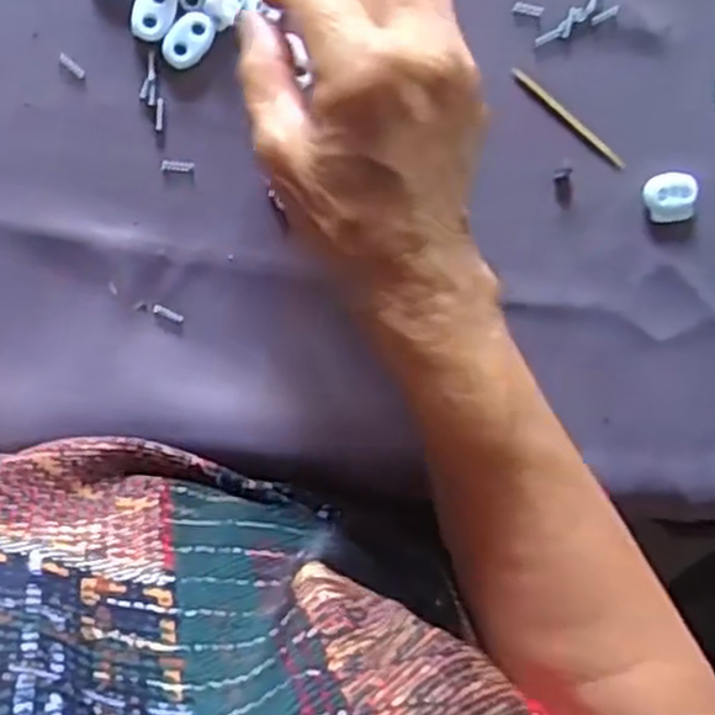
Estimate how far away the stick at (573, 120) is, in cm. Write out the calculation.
Edges: (512, 70), (623, 169)
Actual span ≈ 6.1 cm
Apparent span = √((623 − 512)² + (169 − 70)²) = 149 px
Focal length ≈ 910 px
Depth = focal length × actual span ÷ apparent span = 910 × 6.1 ÷ 149 = 37.3 cm
